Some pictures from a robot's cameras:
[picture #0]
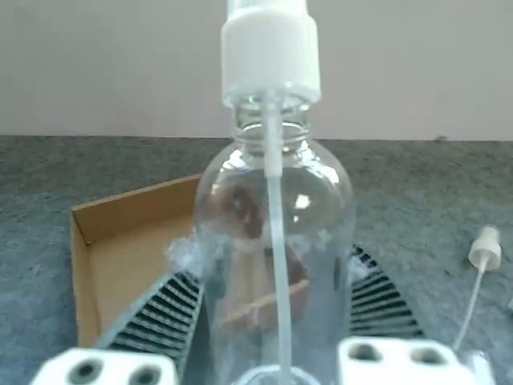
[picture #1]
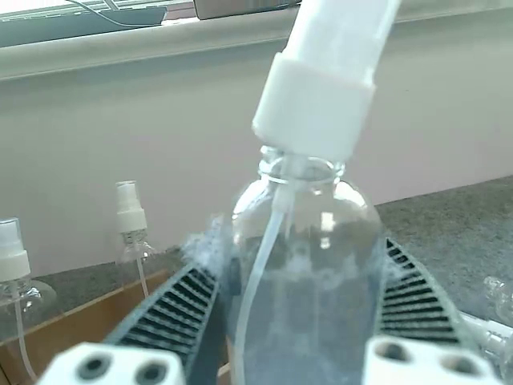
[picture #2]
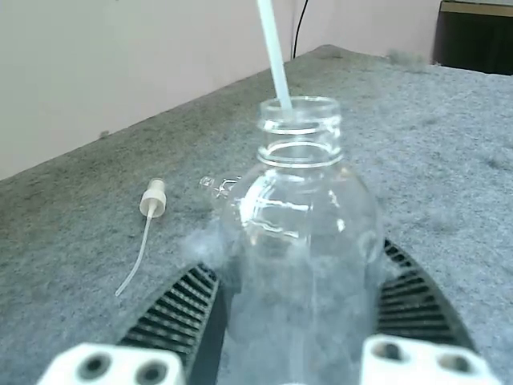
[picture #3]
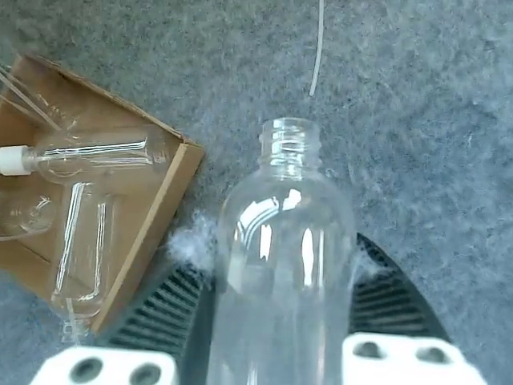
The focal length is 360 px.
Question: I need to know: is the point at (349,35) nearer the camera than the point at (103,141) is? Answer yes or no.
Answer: yes

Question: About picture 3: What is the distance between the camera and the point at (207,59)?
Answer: roughly 28.5 centimeters

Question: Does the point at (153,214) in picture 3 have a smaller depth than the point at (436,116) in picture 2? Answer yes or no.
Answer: yes

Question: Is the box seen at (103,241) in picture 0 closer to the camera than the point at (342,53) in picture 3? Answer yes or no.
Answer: no

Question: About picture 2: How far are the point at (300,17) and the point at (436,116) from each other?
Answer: roughly 34.1 centimeters

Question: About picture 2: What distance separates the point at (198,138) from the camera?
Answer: roughly 45.1 centimeters

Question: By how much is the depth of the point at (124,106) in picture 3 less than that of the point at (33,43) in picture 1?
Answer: 7.6 centimeters

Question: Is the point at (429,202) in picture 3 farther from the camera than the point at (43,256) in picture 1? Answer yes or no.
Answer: no

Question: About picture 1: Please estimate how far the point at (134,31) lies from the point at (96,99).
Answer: roughly 8.7 centimeters

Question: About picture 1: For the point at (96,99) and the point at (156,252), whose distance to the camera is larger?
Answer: the point at (96,99)

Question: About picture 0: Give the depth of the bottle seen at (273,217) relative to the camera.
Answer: roughly 9.6 centimeters

